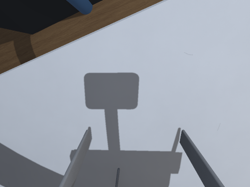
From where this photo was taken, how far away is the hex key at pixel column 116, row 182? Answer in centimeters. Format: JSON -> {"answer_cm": 18}
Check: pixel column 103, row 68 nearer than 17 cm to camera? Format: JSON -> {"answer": true}
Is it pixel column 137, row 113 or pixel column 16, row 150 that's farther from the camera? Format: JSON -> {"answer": "pixel column 16, row 150"}
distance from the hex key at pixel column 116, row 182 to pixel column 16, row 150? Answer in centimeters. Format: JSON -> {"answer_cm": 15}
